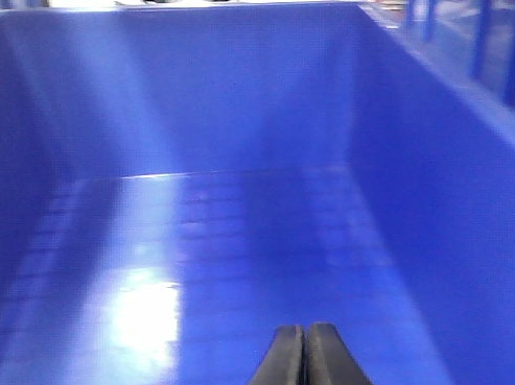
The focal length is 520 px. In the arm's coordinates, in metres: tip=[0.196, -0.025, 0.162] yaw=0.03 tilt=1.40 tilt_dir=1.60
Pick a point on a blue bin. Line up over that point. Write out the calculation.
Blue bin: pixel (199, 179)
Going straight down, the gripper lands: below the image
Offset right in the image ≈ -0.104 m
Offset up in the image ≈ 0.411 m
Image right, in the arm's axes = (cos(yaw), sin(yaw)) = (cos(0.03), sin(0.03)) = (1.000, 0.030)
Image up, in the arm's axes = (-sin(yaw), cos(yaw)) = (-0.030, 1.000)
Move = offset right * image right + offset up * image up = -0.104 * (1.000, 0.030) + 0.411 * (-0.030, 1.000) = (-0.116, 0.408) m
Target = tip + move = (0.196, -0.025) + (-0.116, 0.408) = (0.080, 0.383) m
Length of the move = sqrt((-0.116)^2 + 0.408^2) = 0.424 m
Lined up before the move (within 0.02 m)? 0.424 >= 0.02, so no
